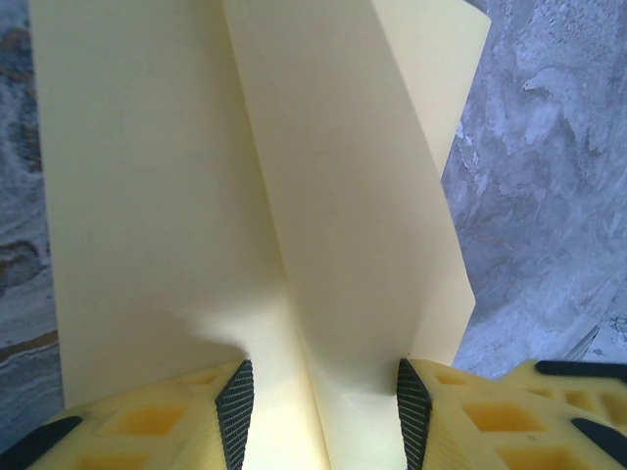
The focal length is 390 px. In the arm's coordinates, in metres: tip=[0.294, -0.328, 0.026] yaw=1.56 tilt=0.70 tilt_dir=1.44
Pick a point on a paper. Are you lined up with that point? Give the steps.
Paper: pixel (295, 175)
Where the gripper would land, going straight down: (300, 357)
Gap right in the image ≈ 0.001 m
Gap up in the image ≈ 0.050 m
Image right, in the arm's axes = (cos(yaw), sin(yaw)) = (cos(1.56), sin(1.56)) = (0.011, 1.000)
Image up, in the arm's axes = (-sin(yaw), cos(yaw)) = (-1.000, 0.011)
Move = gap right × image right + gap up × image up = 0.001 × (0.011, 1.000) + 0.050 × (-1.000, 0.011) = (-0.050, 0.002) m
Target = tip + move = (0.294, -0.328) + (-0.050, 0.002) = (0.244, -0.326) m
Length of the move = √((-0.050)² + 0.002²) = 0.050 m
Lined up (within 0.02 m)? 0.050 ≥ 0.02, so no
